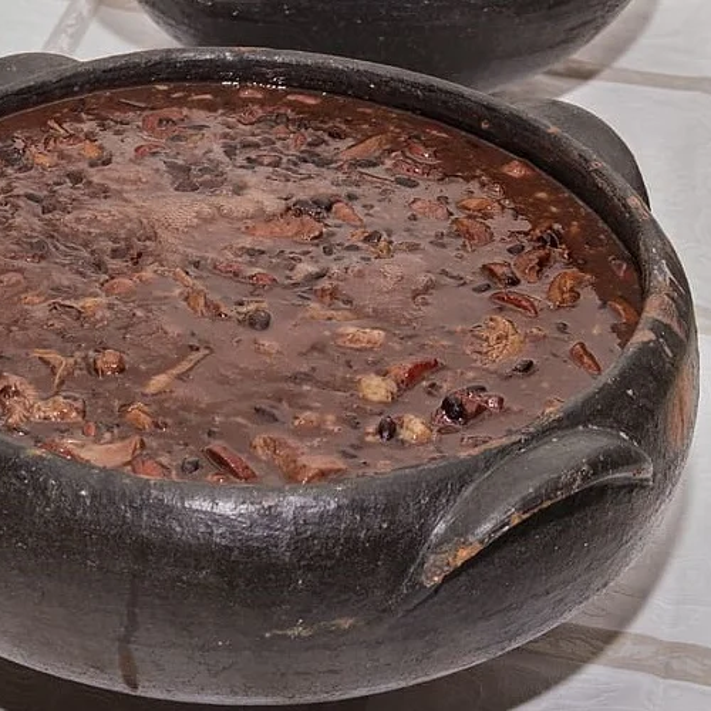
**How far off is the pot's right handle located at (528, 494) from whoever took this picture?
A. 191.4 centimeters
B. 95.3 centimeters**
B.

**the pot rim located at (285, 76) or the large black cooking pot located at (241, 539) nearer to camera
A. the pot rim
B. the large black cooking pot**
B.

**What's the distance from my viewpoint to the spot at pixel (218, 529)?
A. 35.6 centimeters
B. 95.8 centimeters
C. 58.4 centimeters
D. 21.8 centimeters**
B.

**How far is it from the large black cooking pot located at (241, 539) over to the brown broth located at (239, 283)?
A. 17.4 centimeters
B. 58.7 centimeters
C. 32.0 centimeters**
A.

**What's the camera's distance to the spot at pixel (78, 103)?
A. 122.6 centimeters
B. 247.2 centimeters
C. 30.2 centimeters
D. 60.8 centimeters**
A.

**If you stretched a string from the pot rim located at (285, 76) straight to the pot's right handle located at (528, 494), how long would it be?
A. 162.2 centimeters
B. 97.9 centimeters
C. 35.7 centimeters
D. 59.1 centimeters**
C.

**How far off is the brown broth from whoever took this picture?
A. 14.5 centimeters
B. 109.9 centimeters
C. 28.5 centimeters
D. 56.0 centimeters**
B.

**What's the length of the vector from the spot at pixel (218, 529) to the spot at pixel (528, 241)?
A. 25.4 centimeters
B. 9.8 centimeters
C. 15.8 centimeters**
A.

